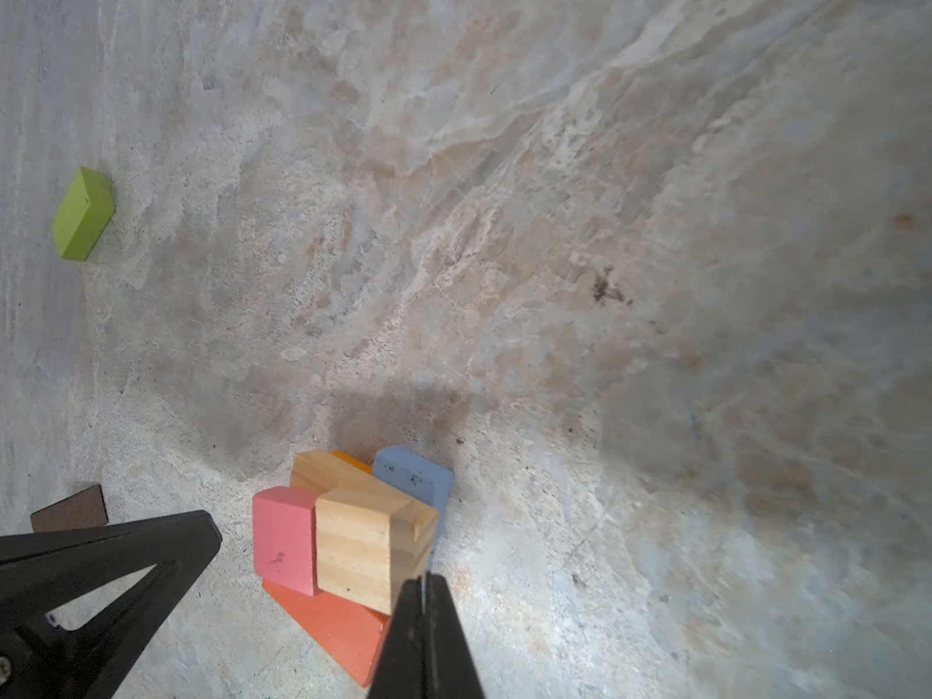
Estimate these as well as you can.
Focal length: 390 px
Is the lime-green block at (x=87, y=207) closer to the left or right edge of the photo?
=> left
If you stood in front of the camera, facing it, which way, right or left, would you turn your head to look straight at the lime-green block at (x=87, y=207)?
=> right
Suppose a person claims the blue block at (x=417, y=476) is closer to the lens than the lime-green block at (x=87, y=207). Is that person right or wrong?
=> right
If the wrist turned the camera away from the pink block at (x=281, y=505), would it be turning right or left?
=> right
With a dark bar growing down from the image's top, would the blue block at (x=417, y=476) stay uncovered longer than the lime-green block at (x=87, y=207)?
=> yes
